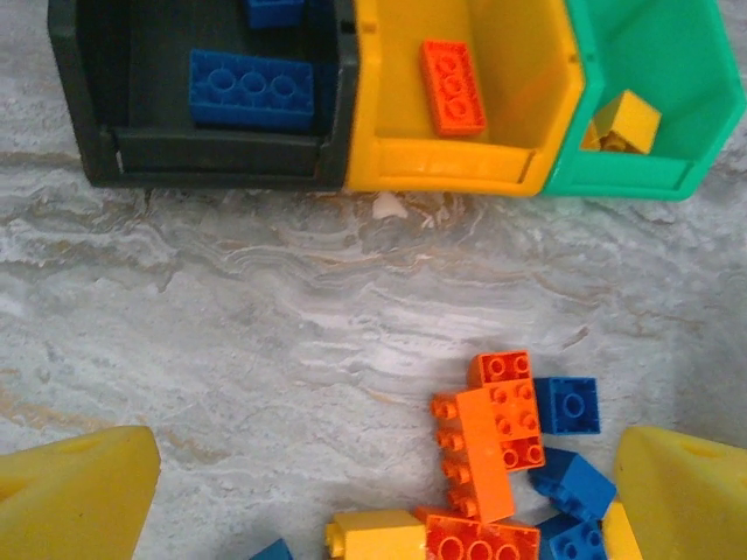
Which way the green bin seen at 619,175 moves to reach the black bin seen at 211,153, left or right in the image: left.
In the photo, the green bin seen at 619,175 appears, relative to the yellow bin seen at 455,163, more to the right.
